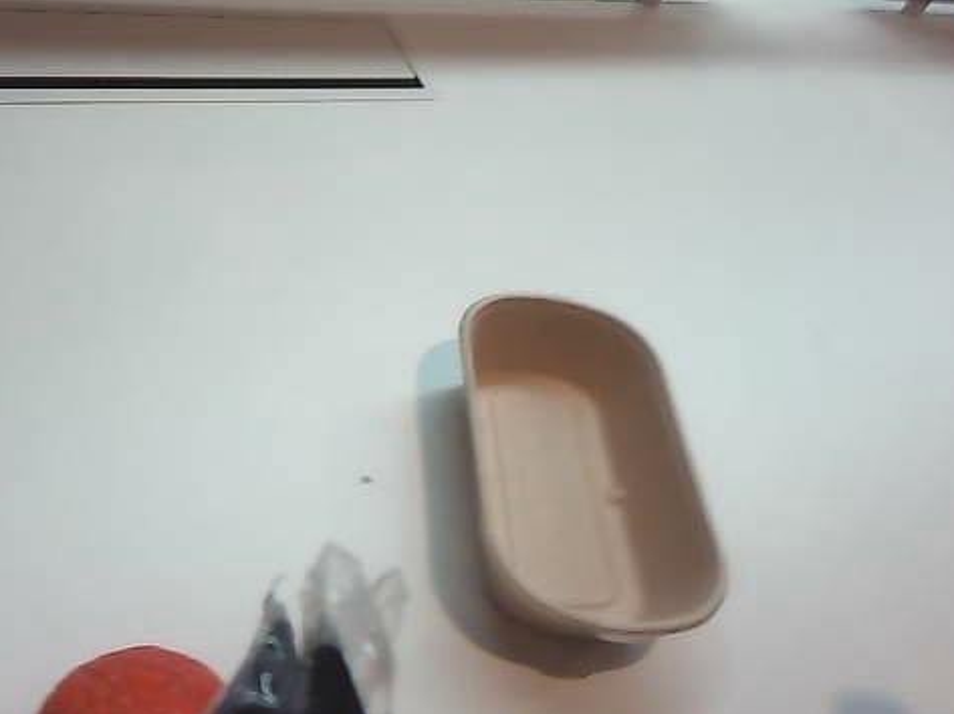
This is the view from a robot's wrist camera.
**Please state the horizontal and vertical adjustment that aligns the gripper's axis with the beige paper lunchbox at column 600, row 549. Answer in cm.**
Go 11.1 cm right and 24.9 cm down.

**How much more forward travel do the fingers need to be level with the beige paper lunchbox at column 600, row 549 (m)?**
0.268 m ahead.

